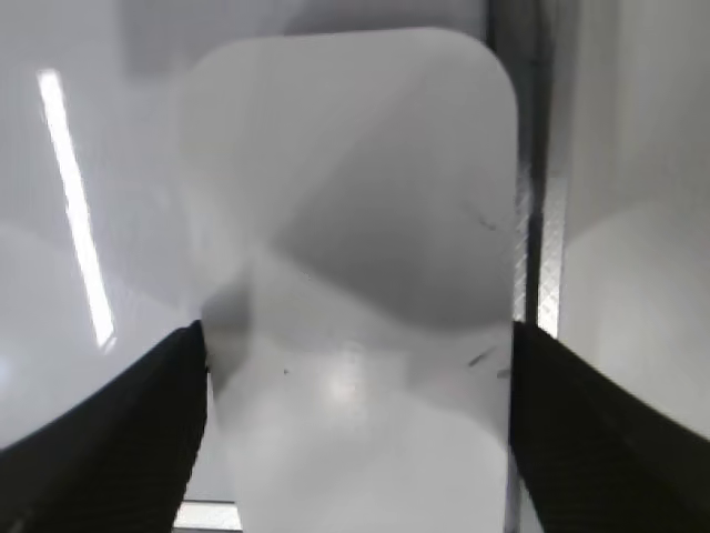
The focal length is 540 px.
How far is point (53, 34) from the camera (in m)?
0.13
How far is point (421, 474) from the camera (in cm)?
12.7
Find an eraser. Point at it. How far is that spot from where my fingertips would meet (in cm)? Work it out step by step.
Where the fingertips would meet: at (352, 360), depth ≈ 12.1 cm
Eraser: at (355, 166), depth ≈ 10.6 cm
Forward = object depth - fingertip depth = 10.6 - 12.1 = -1.5 cm
Right of the fingertips ≈ 0.1 cm
Down from the fingertips ≈ -4.1 cm
Distance = √(forward² + right² + down²) = √((-1.5)² + 0.1² + (-4.1)²) = 4.4 cm
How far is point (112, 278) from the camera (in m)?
0.16
